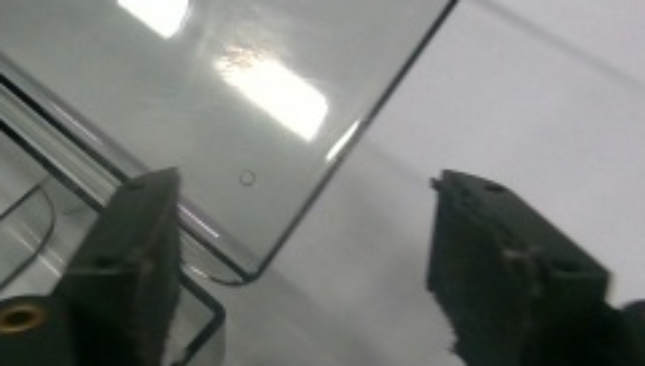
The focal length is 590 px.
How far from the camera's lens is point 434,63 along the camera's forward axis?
0.21m

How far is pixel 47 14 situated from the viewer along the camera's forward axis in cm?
19.9

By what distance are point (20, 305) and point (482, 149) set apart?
15.3 cm

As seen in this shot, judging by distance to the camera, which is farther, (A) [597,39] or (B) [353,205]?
(A) [597,39]

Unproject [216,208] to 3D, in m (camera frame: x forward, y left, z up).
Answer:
(0.169, 0.031, -0.008)

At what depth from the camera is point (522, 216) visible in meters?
0.09

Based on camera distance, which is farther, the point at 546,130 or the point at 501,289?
the point at 546,130

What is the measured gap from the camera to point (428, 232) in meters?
0.17

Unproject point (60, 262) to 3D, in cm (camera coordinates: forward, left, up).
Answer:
(15.2, 7.2, -2.2)

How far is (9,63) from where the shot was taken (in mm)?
186

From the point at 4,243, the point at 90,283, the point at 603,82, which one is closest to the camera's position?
the point at 90,283

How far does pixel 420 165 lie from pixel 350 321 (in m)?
0.06

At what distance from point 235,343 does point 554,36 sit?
15.7 cm

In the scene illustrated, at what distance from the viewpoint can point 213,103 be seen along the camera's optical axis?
18.8 cm

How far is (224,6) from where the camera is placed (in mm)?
210

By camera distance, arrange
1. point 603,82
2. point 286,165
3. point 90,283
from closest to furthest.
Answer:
point 90,283
point 286,165
point 603,82

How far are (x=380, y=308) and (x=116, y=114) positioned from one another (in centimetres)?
10.1

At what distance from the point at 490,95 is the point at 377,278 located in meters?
0.08

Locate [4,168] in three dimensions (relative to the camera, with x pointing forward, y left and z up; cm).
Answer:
(16.5, 9.5, 0.4)

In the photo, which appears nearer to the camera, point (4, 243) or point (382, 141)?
point (4, 243)

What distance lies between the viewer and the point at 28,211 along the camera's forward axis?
0.16 m

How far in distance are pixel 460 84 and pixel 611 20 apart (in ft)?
0.23

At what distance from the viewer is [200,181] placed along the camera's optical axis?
173 mm
